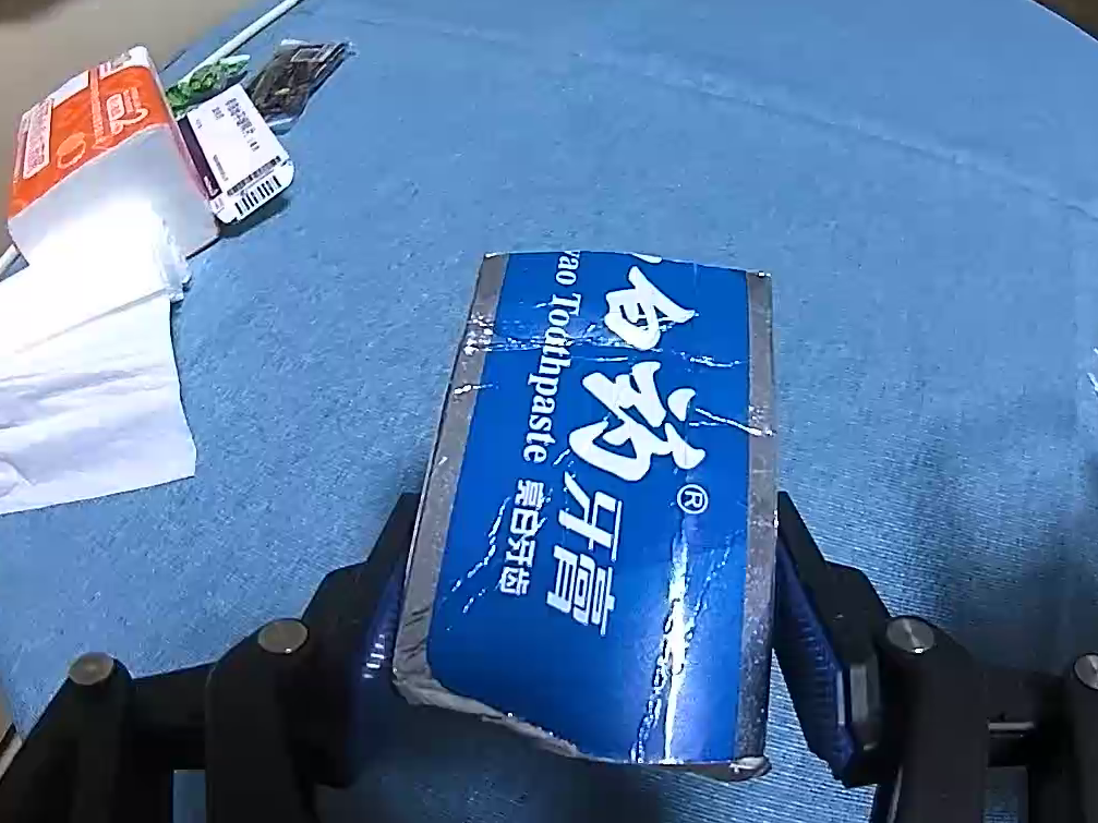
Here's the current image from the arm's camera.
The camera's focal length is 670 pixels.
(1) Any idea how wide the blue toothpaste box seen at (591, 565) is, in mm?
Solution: 51 mm.
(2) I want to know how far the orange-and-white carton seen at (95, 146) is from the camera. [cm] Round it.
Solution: 22 cm.
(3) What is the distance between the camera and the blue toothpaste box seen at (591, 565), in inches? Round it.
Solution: 3 in.
